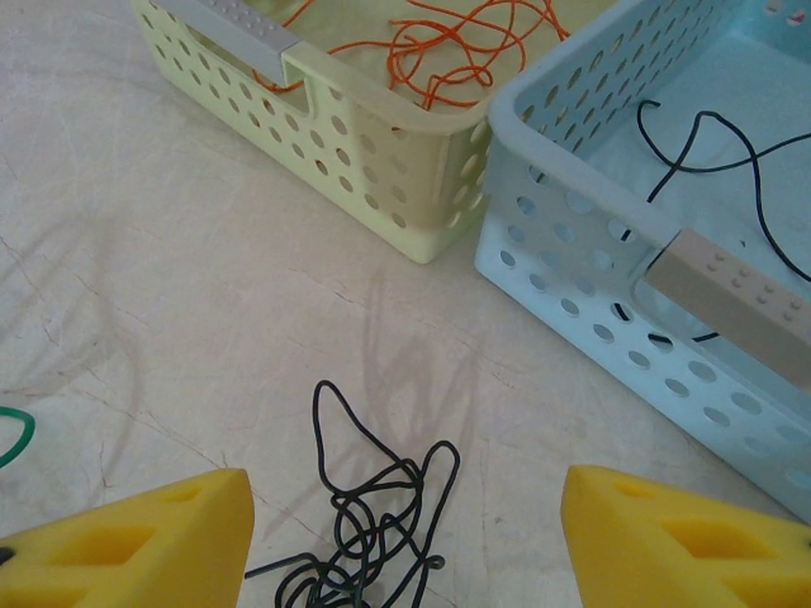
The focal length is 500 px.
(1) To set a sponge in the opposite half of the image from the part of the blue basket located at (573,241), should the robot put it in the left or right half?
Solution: Left
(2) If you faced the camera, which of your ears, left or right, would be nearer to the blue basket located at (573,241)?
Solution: Left
